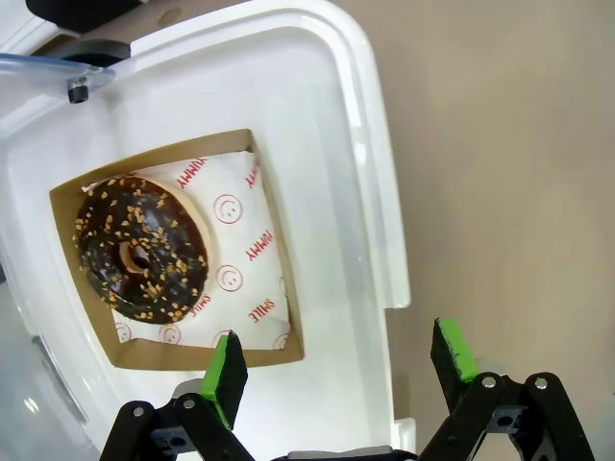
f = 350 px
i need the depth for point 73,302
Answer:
0.234 meters
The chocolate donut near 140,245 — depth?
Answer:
0.177 meters
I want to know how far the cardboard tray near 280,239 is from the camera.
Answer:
0.198 meters
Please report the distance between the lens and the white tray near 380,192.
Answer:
0.173 meters
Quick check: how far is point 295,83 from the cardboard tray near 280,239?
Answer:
0.088 meters
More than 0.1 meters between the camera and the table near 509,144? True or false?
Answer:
true
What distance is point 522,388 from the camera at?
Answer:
0.087 meters
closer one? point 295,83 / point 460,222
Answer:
point 295,83
